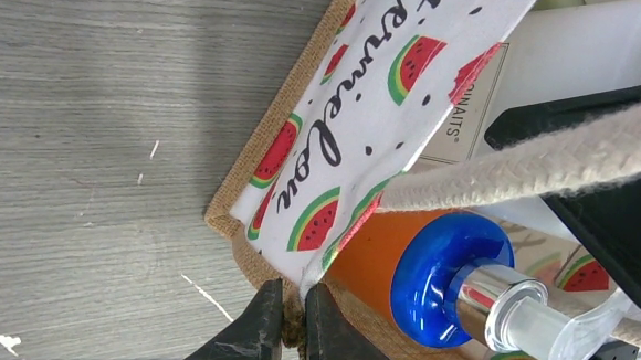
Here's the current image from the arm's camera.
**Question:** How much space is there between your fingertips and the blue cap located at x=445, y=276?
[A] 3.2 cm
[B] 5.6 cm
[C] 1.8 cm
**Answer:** B

